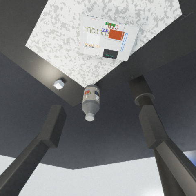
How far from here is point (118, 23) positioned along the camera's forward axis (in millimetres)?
260

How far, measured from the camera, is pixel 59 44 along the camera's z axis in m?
0.319

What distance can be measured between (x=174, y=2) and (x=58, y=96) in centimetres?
140.7

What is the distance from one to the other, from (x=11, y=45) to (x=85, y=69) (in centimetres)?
23.4

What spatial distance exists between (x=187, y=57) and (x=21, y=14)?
133.5 cm

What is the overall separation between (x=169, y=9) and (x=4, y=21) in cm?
43.4

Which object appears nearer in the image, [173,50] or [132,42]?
[132,42]

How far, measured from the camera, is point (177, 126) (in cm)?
200.4

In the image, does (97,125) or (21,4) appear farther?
(97,125)

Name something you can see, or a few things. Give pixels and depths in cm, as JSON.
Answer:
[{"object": "bottle", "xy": [90, 101], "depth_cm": 36.0}, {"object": "cube", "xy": [59, 84], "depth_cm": 40.1}, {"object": "box", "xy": [106, 38], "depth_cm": 28.0}]

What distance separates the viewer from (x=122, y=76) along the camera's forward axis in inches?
15.71

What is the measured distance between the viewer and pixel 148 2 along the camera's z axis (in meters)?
0.243

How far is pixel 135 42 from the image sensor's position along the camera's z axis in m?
0.309

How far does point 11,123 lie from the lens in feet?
6.388

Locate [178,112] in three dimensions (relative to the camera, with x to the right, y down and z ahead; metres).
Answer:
(1.373, 0.247, 1.660)

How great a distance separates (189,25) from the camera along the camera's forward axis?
27.3 cm

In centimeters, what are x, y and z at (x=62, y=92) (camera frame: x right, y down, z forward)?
(-16.0, -2.5, 46.6)

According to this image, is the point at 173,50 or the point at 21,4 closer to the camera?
the point at 21,4
